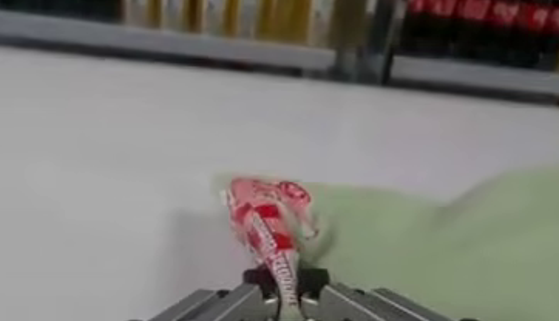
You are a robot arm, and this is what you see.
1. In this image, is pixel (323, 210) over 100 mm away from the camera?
yes
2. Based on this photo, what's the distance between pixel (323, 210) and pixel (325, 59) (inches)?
29.9
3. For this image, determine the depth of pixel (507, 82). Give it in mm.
1136
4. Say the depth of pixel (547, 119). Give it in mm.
586
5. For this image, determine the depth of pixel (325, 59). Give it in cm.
103.6
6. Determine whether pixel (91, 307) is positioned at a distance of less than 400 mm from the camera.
yes
